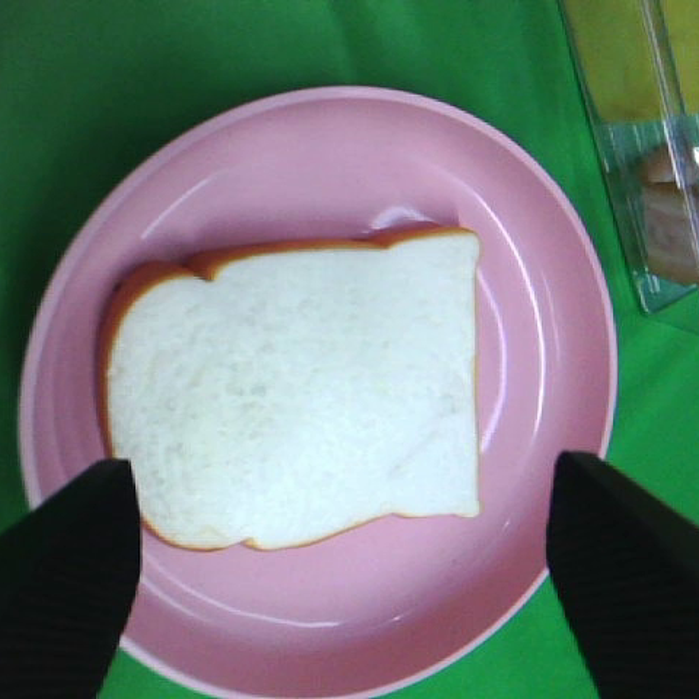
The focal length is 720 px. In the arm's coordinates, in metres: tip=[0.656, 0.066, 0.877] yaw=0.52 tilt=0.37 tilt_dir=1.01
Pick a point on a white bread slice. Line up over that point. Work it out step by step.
White bread slice: at (289, 382)
Going straight down, the gripper lands at: (221, 353)
Error right in the picture ≈ 0.022 m
Error up in the picture ≈ -0.010 m
Picture right, in the arm's axes = (cos(yaw), sin(yaw)) = (cos(0.52), sin(0.52)) = (0.868, 0.497)
Picture up, in the arm's axes = (-sin(yaw), cos(yaw)) = (-0.497, 0.868)
Move = error right × picture right + error up × picture up = 0.022 × (0.868, 0.497) + (-0.010) × (-0.497, 0.868) = (0.024, 0.002) m
New position = tip + move = (0.656, 0.066) + (0.024, 0.002) = (0.680, 0.068) m
Distance to move = √(0.024² + 0.002²) = 0.024 m
Already lined up (within 0.02 m)? 0.024 ≥ 0.02, so no
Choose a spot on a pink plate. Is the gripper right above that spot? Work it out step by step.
Pink plate: at (360, 612)
Going straight down, the gripper lands at: (221, 353)
Error right in the picture ≈ 0.054 m
Error up in the picture ≈ -0.105 m
Picture right, in the arm's axes = (cos(yaw), sin(yaw)) = (cos(0.52), sin(0.52)) = (0.868, 0.497)
Picture up, in the arm's axes = (-sin(yaw), cos(yaw)) = (-0.497, 0.868)
Move = error right × picture right + error up × picture up = 0.054 × (0.868, 0.497) + (-0.105) × (-0.497, 0.868) = (0.099, -0.064) m
New position = tip + move = (0.656, 0.066) + (0.099, -0.064) = (0.755, 0.002) m
Distance to move = √(0.099² + (-0.064)²) = 0.118 m
Lined up (within 0.02 m)? 0.118 ≥ 0.02, so no
